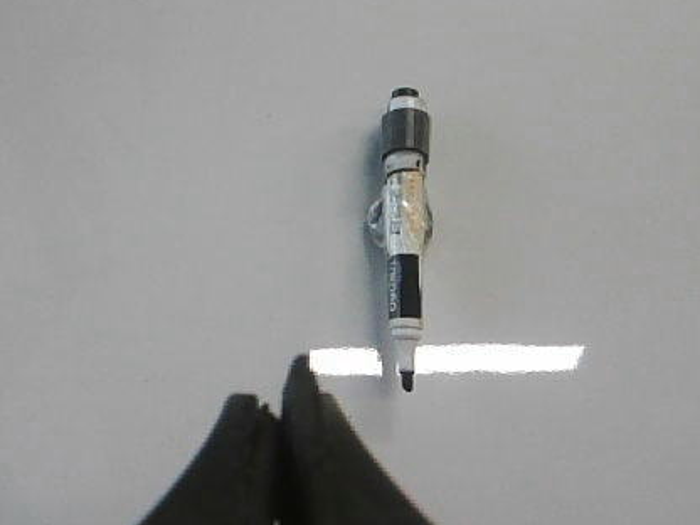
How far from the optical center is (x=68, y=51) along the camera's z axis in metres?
0.389

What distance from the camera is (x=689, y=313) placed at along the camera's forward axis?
0.398 metres

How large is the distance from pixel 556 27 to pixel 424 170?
10.7cm

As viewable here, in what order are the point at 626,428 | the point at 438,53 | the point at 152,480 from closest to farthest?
the point at 152,480, the point at 626,428, the point at 438,53

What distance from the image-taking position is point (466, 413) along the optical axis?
1.242ft

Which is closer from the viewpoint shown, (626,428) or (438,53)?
(626,428)

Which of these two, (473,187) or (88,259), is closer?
(88,259)

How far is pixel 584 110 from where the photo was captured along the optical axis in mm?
412

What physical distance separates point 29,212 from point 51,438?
0.339 ft

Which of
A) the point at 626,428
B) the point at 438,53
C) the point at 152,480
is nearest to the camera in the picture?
the point at 152,480

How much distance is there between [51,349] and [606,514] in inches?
10.13

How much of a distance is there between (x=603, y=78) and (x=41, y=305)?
0.289 meters

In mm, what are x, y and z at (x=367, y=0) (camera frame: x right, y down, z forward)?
(8, -129, 410)

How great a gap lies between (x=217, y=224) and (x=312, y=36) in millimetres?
105

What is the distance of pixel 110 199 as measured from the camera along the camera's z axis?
14.91 inches

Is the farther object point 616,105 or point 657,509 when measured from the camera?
point 616,105

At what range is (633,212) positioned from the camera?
15.92 inches

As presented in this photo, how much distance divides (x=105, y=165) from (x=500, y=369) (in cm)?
20.6

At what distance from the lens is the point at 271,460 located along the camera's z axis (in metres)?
0.110

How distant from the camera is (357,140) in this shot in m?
0.397

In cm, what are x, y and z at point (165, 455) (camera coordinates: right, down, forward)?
(-8.2, 8.5, 36.1)

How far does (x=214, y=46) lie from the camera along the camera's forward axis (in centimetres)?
39.8

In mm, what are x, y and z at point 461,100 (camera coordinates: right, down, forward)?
(54, -79, 406)
